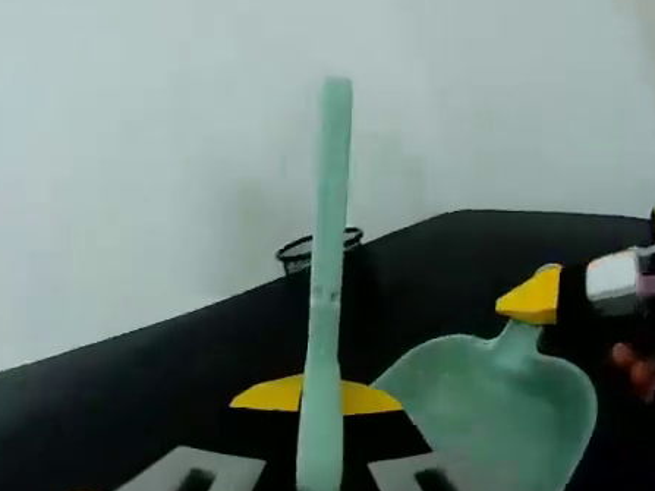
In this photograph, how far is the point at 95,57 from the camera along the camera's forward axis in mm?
374

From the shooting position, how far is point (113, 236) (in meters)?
0.447

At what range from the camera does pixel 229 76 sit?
488mm

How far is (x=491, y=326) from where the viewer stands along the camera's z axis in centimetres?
23.5

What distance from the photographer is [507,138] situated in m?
0.499

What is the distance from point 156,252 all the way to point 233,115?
0.283 m

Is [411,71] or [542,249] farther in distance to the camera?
[411,71]

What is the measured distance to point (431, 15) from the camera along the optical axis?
508 millimetres

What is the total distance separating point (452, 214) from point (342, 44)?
453 millimetres

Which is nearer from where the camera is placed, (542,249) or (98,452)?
(98,452)

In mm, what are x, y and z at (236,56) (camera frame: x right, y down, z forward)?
(-170, -355, 486)

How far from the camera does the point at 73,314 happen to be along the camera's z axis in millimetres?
425

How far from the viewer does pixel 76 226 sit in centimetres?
41.5

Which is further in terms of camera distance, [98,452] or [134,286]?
[134,286]

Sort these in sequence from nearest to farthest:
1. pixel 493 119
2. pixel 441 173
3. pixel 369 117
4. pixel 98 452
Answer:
pixel 98 452, pixel 493 119, pixel 369 117, pixel 441 173

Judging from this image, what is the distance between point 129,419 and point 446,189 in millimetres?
750

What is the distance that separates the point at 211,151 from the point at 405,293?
395 millimetres

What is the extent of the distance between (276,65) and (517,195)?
54.1 centimetres

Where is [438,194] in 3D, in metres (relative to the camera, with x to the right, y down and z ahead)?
(0.268, -0.121, 0.704)

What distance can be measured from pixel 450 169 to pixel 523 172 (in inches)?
8.24

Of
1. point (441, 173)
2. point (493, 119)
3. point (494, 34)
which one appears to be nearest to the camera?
point (494, 34)

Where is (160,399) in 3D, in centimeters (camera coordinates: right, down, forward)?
(-16.5, 15.6, 24.9)

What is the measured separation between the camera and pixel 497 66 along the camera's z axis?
0.442 m
